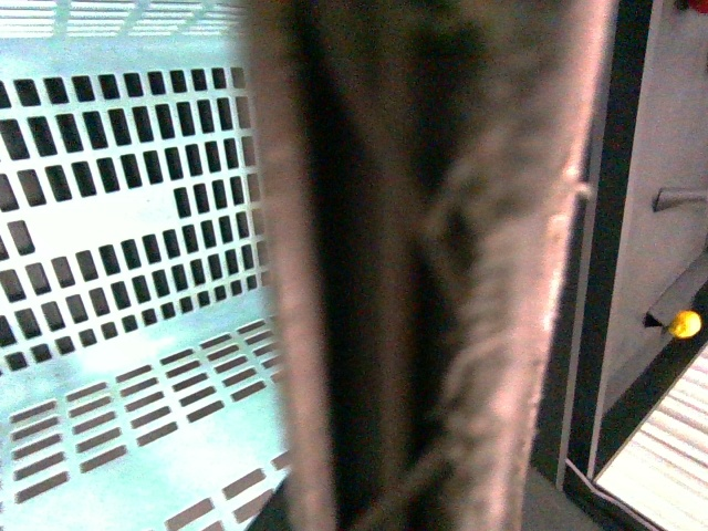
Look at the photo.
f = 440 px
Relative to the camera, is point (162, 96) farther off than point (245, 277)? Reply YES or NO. NO
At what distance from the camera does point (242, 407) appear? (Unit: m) 0.281 metres
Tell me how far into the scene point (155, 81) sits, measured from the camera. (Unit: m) 0.270 metres
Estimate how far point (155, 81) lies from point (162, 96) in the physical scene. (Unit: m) 0.009 metres
